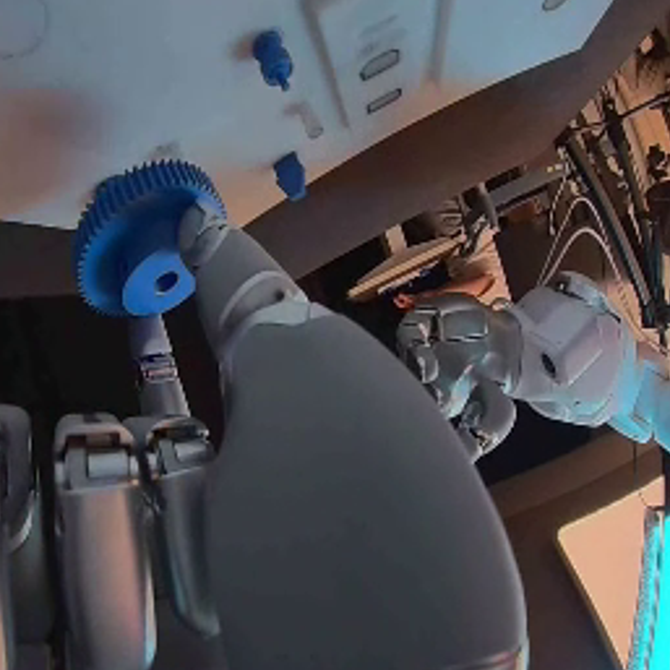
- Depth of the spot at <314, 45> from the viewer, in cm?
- 14.8 cm.
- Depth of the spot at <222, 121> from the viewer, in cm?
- 16.6 cm.
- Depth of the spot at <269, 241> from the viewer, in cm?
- 40.0 cm.
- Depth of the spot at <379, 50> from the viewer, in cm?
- 16.2 cm.
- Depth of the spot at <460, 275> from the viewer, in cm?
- 193.7 cm.
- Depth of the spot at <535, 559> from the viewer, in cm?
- 190.8 cm.
